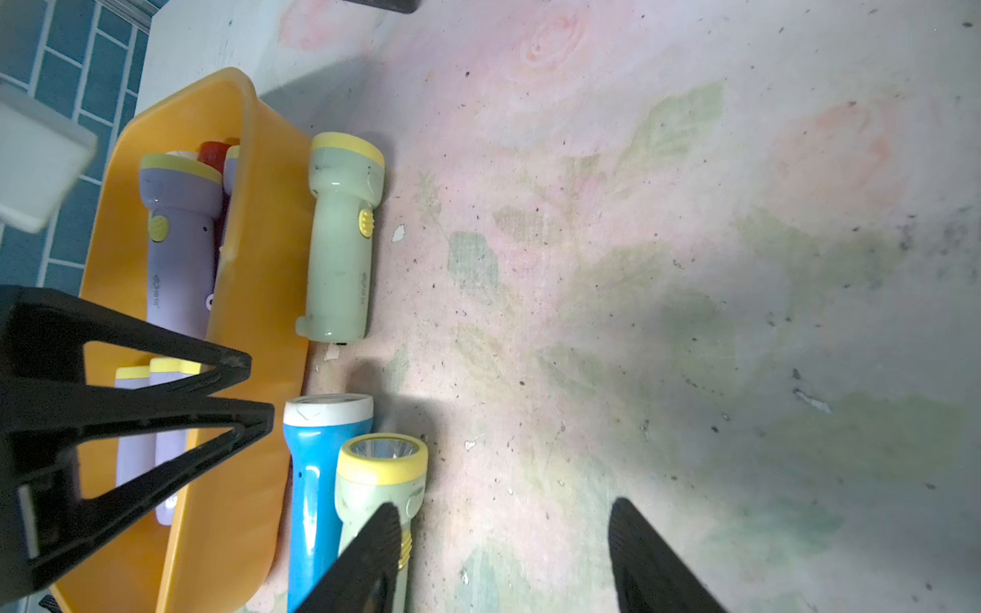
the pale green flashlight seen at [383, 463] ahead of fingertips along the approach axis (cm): 6
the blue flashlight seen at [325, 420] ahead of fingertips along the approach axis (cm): 8
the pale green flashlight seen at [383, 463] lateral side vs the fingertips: left
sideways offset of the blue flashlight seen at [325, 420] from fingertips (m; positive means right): -0.09
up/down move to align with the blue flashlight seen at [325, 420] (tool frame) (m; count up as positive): -0.04
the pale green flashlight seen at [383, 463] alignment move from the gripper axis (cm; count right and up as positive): [-6, -5]
